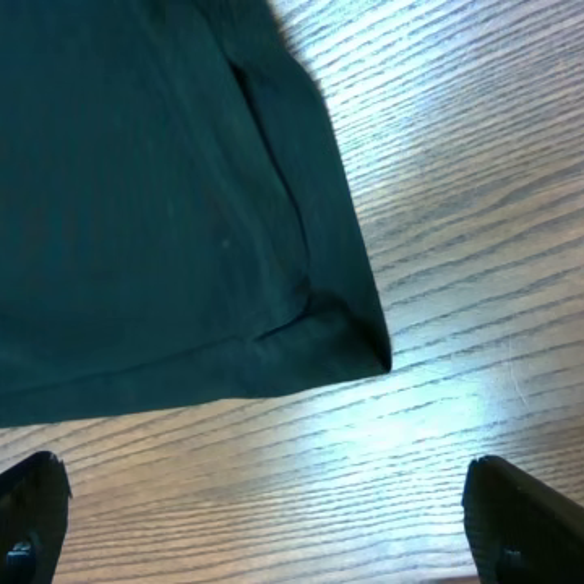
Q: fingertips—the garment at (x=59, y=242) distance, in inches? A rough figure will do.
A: 8 in.
